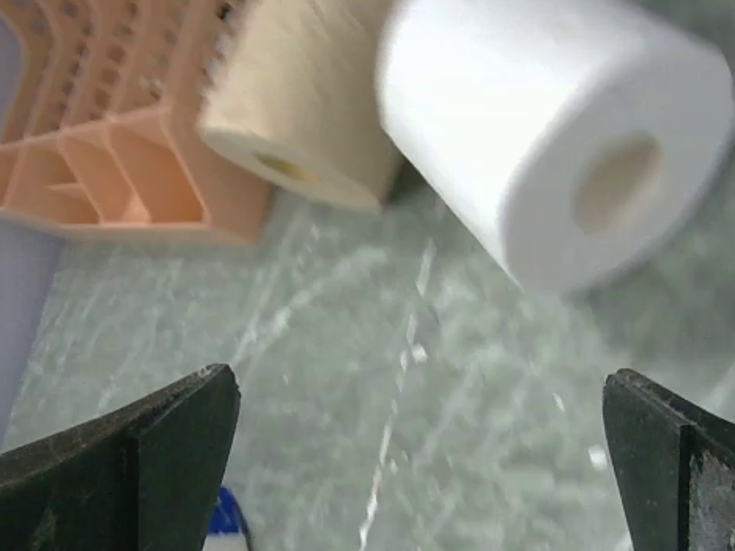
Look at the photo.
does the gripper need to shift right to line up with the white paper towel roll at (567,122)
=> Yes.
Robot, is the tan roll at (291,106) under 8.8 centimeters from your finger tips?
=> No.
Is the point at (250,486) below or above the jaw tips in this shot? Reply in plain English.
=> In the shot, the point at (250,486) is below the jaw tips.
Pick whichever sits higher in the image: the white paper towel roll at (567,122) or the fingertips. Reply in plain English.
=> The white paper towel roll at (567,122) is higher in the image.
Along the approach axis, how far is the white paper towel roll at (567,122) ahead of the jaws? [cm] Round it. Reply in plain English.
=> Along the gripper's pointing direction, the white paper towel roll at (567,122) lies ahead of the fingertips by 8 centimeters.
